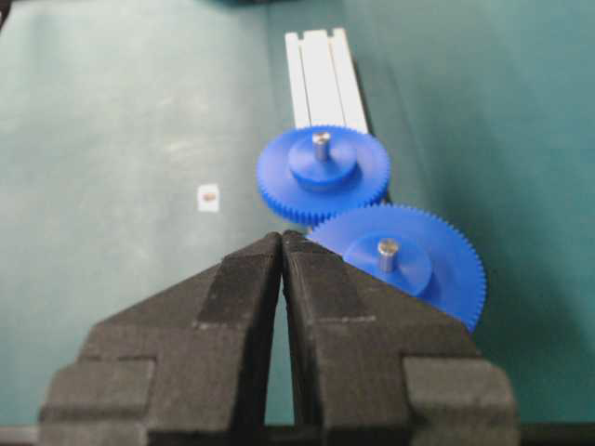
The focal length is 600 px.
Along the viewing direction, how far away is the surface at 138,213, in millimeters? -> 508
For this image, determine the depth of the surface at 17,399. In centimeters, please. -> 40.6
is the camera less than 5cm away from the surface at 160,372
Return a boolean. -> false
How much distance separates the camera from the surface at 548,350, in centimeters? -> 39.7
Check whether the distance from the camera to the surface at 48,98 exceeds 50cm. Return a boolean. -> true
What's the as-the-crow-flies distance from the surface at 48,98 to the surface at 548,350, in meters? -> 0.524
